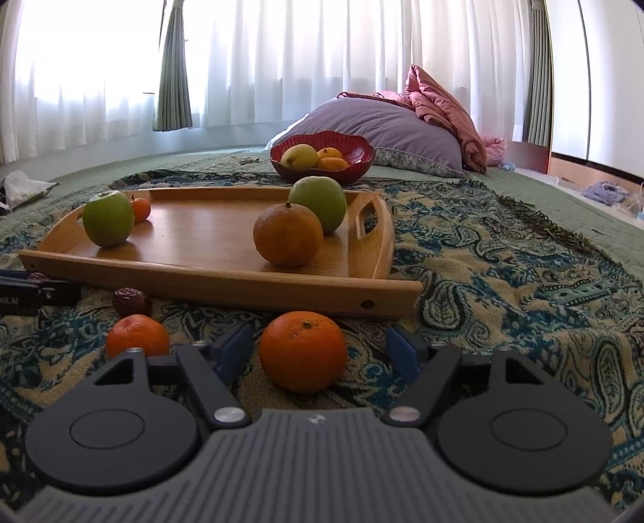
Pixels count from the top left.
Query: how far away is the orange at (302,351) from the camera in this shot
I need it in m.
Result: 0.119 m
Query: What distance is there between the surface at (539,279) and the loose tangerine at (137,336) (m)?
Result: 0.303 m
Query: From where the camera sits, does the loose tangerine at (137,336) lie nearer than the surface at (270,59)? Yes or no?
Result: Yes
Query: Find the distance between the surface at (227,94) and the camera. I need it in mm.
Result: 1600 mm
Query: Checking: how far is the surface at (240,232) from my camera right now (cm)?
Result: 29.5 cm
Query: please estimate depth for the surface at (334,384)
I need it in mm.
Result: 129 mm
